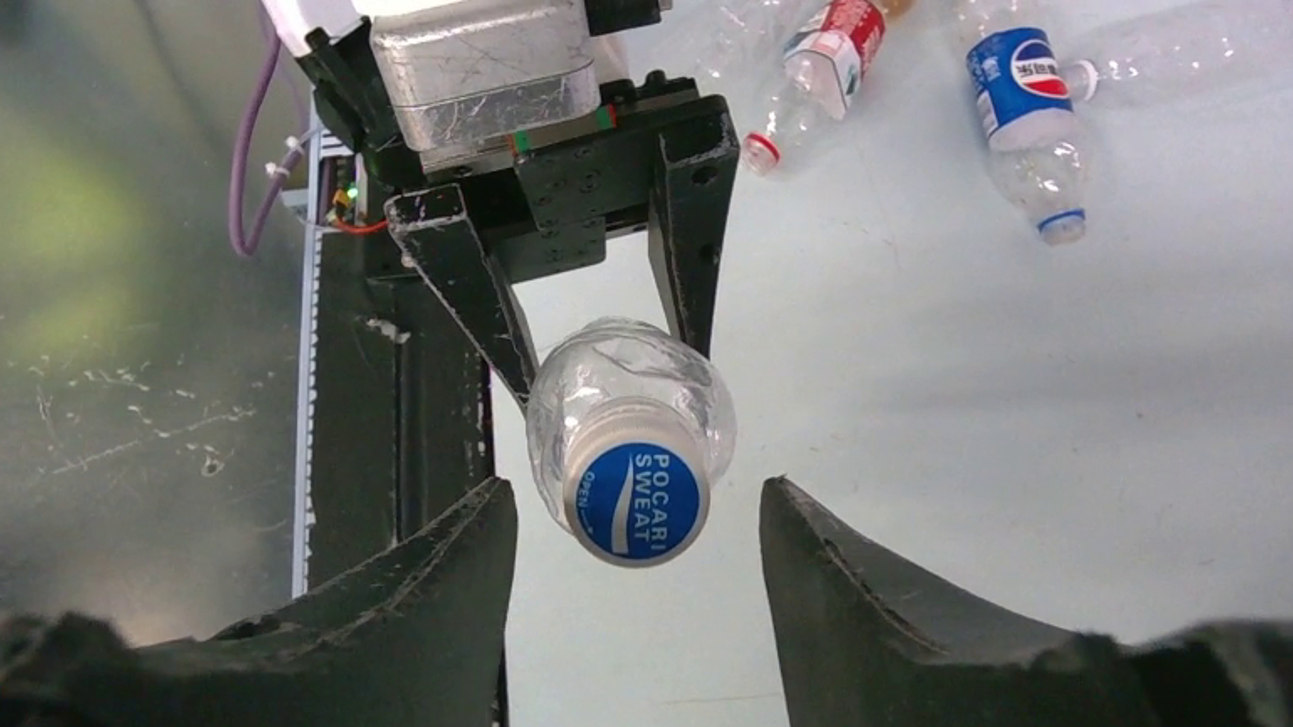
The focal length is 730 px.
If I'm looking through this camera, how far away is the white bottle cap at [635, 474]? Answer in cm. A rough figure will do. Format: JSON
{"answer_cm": 14}
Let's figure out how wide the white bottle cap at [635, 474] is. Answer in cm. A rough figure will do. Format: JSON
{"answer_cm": 3}
